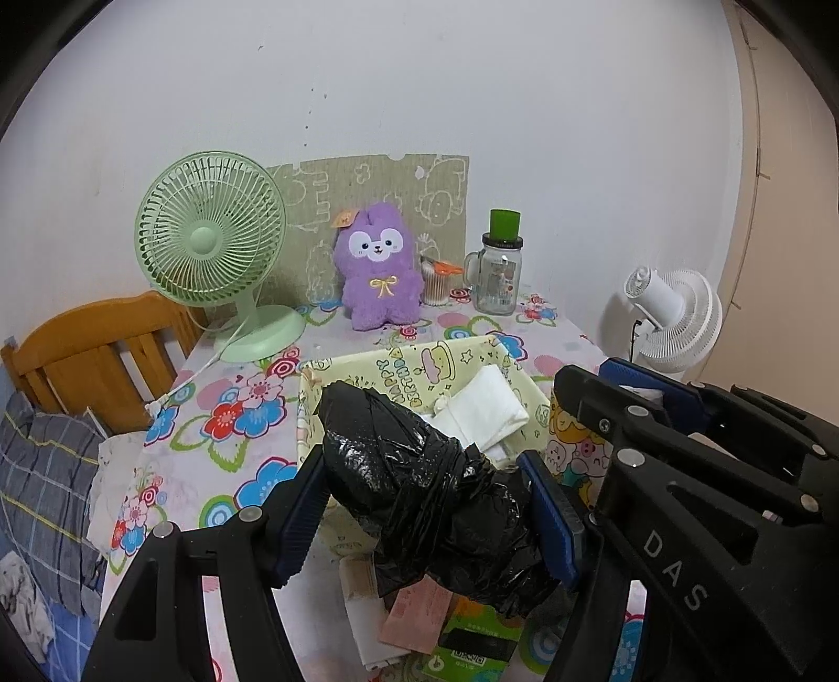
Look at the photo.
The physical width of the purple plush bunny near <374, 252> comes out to 12 centimetres.
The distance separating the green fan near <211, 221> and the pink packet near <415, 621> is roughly 45 centimetres.
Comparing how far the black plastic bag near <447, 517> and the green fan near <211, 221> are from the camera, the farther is the green fan.
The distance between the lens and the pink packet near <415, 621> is 18 centimetres.
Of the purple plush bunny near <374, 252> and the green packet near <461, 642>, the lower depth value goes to the green packet.
